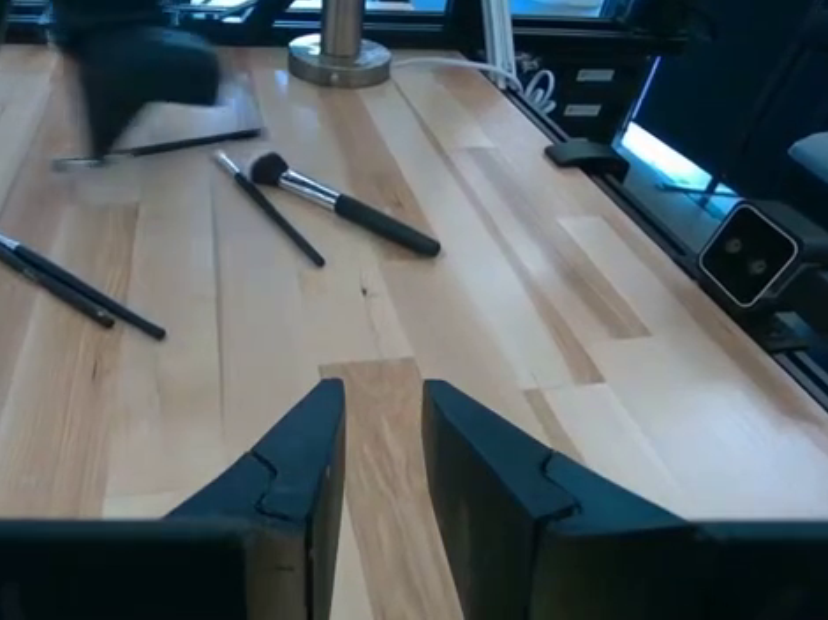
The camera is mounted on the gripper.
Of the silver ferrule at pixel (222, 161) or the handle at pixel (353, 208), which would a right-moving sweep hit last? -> The handle.
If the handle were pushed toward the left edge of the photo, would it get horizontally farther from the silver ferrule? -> No.
